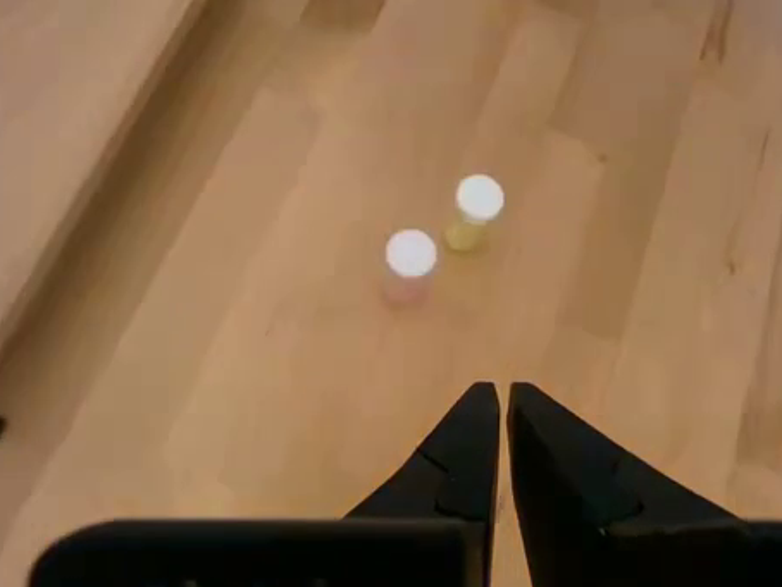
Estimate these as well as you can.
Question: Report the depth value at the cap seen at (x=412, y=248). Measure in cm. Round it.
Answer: About 29 centimetres.

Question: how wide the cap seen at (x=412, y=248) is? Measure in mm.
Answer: About 25 millimetres.

